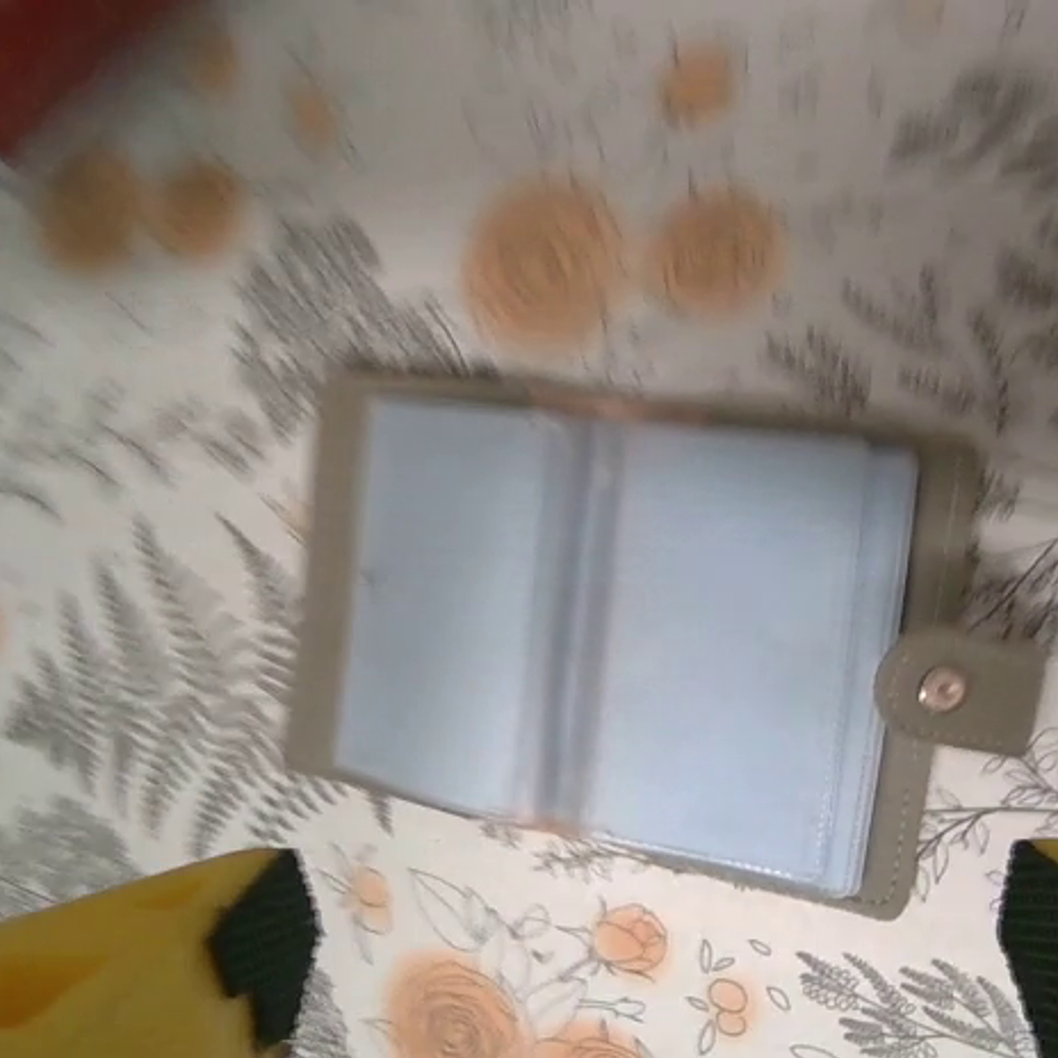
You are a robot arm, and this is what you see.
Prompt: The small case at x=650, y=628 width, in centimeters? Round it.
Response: It measures about 11cm.

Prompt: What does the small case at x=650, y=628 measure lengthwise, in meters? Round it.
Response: Around 0.17m long.

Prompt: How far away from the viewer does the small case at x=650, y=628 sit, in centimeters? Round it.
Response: 21cm.

